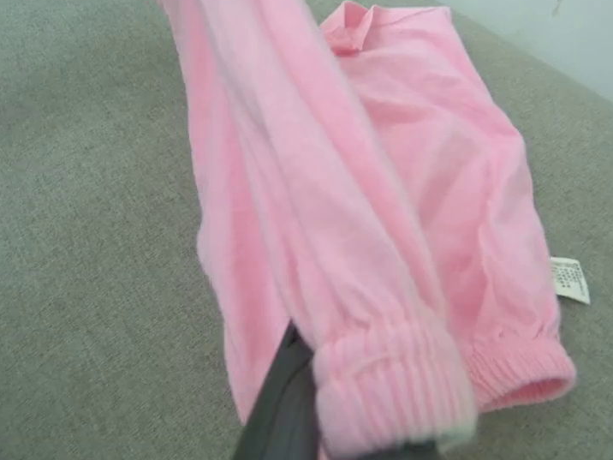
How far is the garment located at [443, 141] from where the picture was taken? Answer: The garment located at [443, 141] sits about 23.8 centimeters away.
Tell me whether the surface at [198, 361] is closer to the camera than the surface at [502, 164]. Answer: Yes.
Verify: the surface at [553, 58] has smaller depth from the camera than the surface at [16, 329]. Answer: No.
